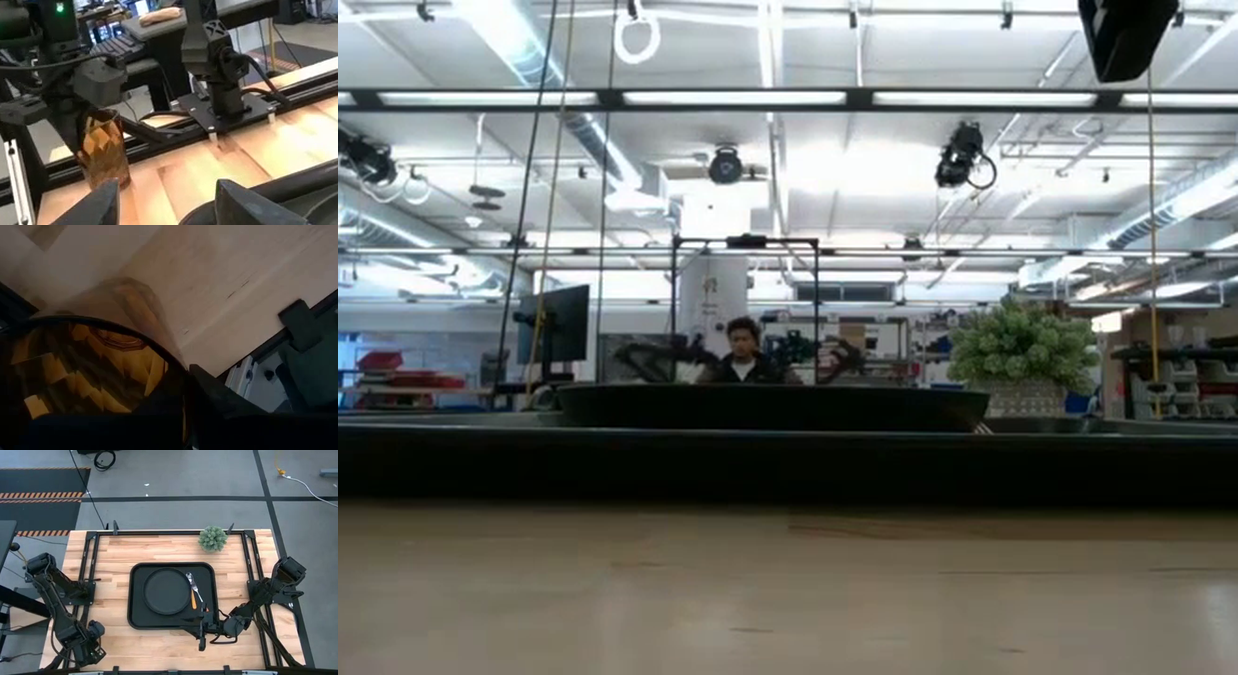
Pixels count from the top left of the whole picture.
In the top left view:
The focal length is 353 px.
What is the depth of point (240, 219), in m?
0.089
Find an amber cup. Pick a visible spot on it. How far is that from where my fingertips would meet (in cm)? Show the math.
Where the fingertips would meet: pixel (173, 191), depth ≈ 10.9 cm
Amber cup: pixel (102, 149), depth ≈ 49.3 cm
Ahead = object depth - fingertip depth = 49.3 - 10.9 = 38.4 cm
Right of the fingertips ≈ -6.3 cm
Down from the fingertips ≈ 0.7 cm
Total distance = √(ahead² + right² + down²) = √(38.4² + (-6.3)² + 0.7²) = 38.9 cm
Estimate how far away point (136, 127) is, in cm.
59.6
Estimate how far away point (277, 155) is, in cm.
50.6
